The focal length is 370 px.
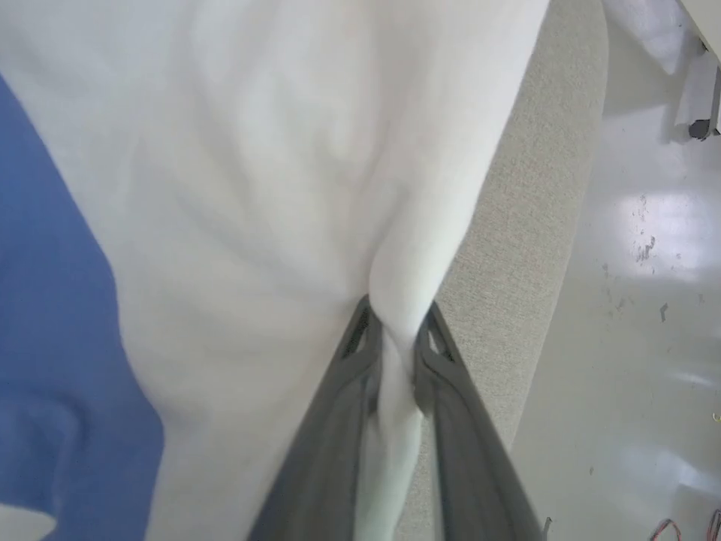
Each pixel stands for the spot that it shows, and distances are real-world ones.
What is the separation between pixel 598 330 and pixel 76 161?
3.597 ft

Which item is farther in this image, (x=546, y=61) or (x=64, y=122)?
(x=546, y=61)

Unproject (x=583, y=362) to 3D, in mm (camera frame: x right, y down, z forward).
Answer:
(566, 234, 902)

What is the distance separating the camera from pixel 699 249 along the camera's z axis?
1163mm

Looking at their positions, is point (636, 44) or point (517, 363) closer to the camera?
point (517, 363)

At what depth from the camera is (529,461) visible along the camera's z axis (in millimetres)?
827

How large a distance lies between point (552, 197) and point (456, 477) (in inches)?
9.77

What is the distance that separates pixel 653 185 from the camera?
1006 millimetres

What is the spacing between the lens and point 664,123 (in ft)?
3.332

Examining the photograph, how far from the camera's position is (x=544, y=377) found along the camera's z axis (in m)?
0.834

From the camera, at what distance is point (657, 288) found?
1050 mm

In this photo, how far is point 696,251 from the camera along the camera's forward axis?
3.787ft

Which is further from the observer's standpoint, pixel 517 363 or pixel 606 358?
pixel 606 358

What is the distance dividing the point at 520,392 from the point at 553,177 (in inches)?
6.27

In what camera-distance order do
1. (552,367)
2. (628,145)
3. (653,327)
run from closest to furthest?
(552,367)
(628,145)
(653,327)

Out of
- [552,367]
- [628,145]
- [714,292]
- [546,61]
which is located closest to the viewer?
[546,61]

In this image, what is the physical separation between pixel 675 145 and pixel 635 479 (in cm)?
103.1

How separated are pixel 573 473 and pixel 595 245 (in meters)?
0.590

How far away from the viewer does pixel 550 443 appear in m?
0.860

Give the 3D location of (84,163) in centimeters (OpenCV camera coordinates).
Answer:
(-7.7, -3.0, 10.5)

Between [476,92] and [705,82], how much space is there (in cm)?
145.8

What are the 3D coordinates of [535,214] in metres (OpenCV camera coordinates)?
(0.121, -0.039, 0.249)

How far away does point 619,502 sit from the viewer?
102.0 centimetres
